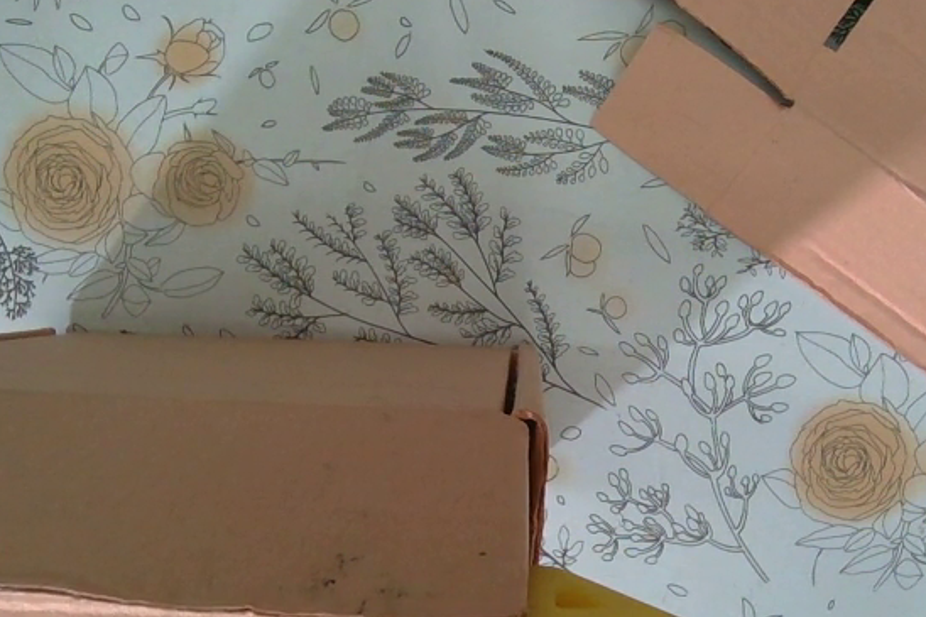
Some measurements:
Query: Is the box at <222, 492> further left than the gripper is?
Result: Yes.
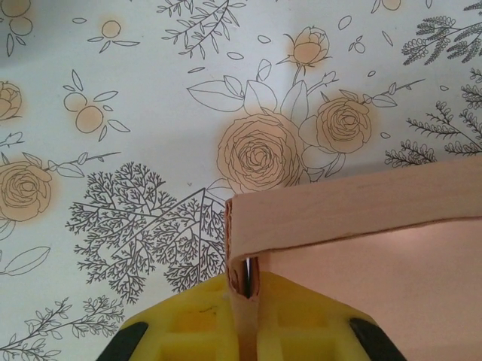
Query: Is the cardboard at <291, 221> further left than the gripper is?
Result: No.
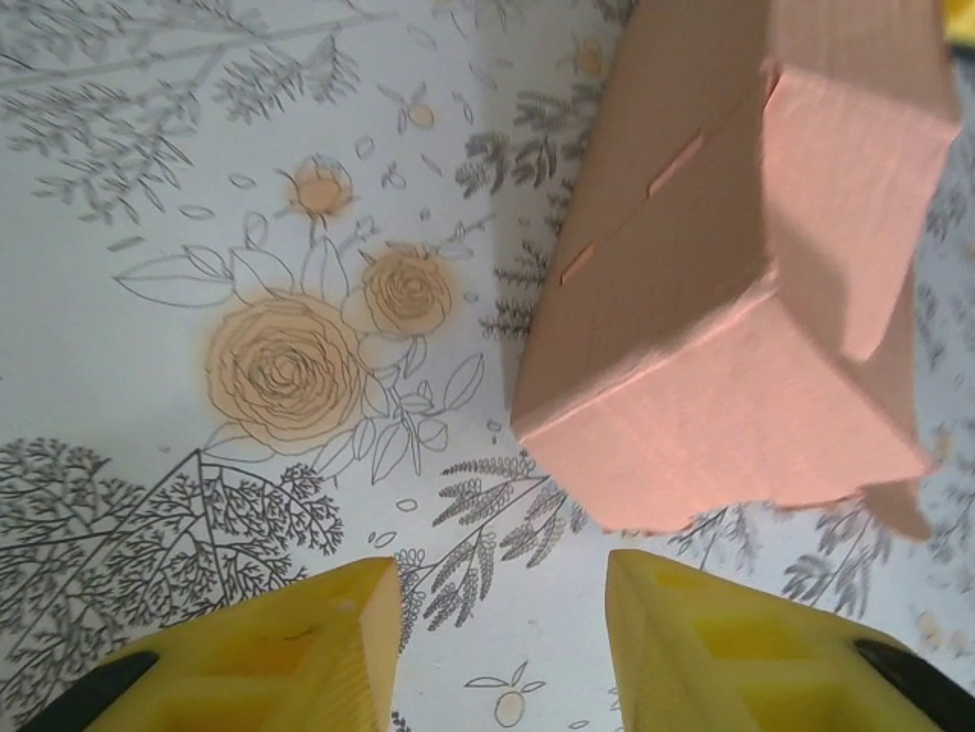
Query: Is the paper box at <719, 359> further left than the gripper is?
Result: No.
